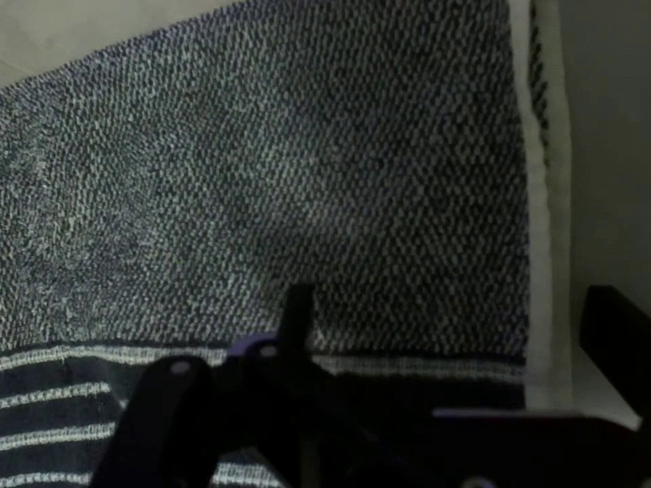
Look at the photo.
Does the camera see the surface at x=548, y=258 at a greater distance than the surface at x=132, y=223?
No
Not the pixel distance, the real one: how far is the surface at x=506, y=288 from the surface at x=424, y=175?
1.8 in
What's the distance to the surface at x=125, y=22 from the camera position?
9.4 in
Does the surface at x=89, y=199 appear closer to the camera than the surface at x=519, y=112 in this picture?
No
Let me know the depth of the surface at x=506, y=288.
6.2 in
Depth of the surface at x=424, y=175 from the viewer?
6.6 in
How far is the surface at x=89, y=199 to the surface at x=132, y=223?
1.2 in
